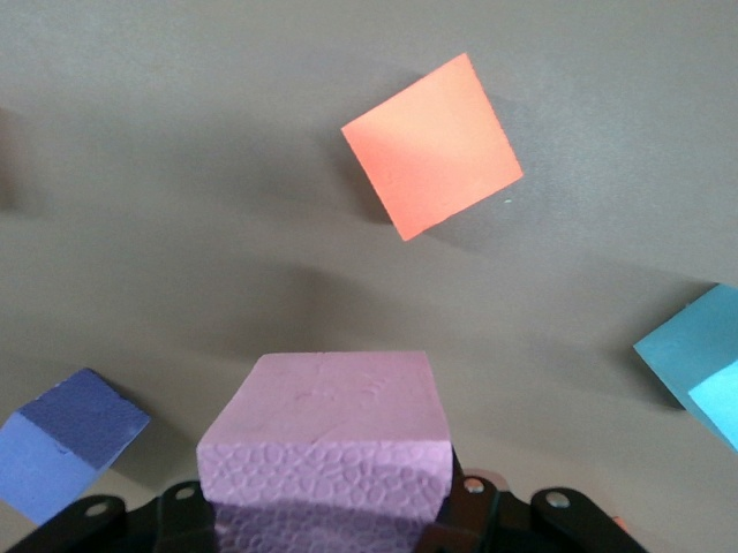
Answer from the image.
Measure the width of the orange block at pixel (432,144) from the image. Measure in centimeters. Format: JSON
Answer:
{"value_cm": 6}
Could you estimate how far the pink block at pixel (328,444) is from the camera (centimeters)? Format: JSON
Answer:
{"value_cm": 11}
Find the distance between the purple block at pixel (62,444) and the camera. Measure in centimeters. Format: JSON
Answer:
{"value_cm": 26}
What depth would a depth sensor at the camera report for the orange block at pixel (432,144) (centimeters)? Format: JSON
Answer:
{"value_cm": 20}
